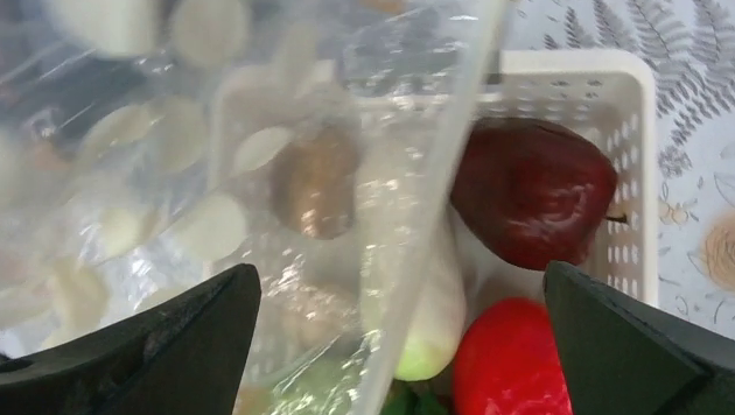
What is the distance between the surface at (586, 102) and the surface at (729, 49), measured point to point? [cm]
A straight line from the surface at (586, 102) to the surface at (729, 49) would be 11.3 centimeters long.
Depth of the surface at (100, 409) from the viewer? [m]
The camera is separated from the surface at (100, 409) by 0.076 meters.
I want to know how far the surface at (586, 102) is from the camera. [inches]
From the viewpoint of this photo, the surface at (586, 102) is 9.3 inches away.
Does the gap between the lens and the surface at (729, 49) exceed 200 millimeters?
Yes.
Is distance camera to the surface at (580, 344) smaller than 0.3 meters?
Yes.
